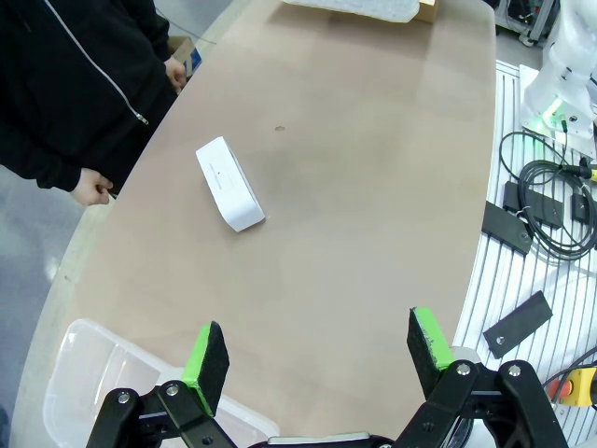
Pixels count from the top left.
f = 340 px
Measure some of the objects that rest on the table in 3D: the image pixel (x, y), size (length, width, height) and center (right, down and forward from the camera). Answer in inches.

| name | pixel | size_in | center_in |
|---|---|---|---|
| white box | [235, 200] | [5.2, 2.0, 2.8] | [-3.8, -2.1, 19.3] |

